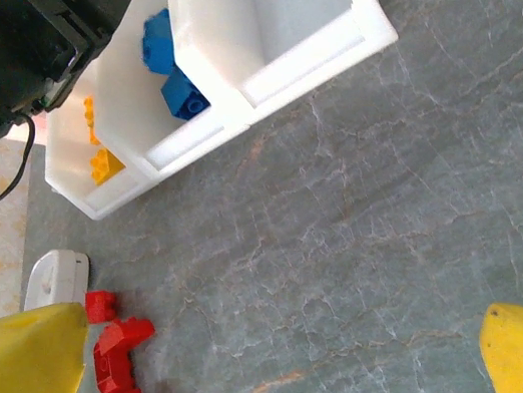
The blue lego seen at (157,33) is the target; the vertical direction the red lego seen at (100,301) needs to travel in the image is up.
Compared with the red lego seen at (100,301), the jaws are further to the right in the image.
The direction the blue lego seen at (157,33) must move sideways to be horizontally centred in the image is right.
